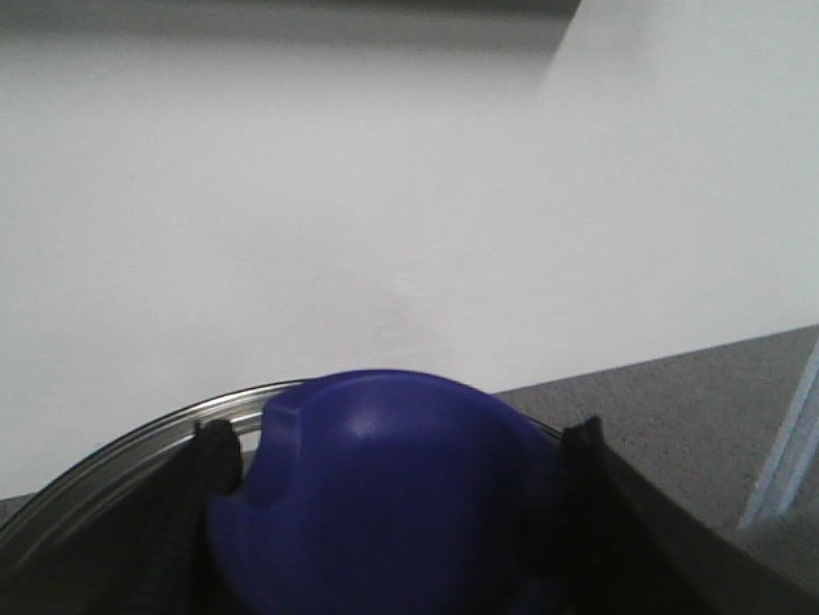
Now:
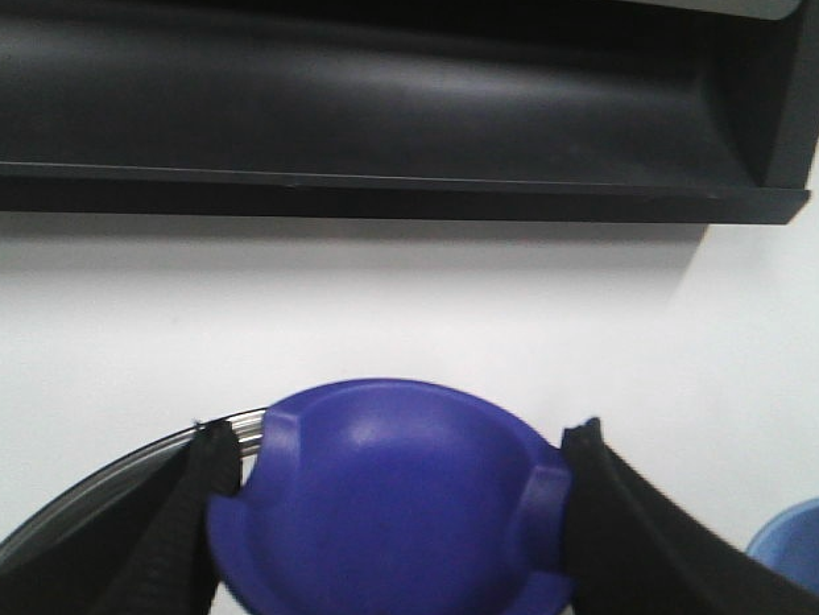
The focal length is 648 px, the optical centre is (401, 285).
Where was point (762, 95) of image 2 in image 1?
out of view
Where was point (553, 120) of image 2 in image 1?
out of view
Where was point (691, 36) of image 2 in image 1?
out of view
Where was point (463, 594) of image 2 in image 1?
moved
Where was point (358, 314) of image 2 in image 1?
[139, 102]
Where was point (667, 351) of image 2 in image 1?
[534, 153]
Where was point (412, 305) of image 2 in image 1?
[215, 91]
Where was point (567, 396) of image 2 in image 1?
[422, 208]
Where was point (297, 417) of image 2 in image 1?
moved
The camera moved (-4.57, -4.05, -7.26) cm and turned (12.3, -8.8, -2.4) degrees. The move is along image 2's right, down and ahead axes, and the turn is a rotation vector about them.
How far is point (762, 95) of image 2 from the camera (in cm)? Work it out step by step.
Match in image 1: out of view, so can't triangulate
Depth ≈ 40.9 cm
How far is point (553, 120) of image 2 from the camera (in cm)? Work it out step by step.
Match in image 1: out of view, so can't triangulate
Depth ≈ 39.3 cm
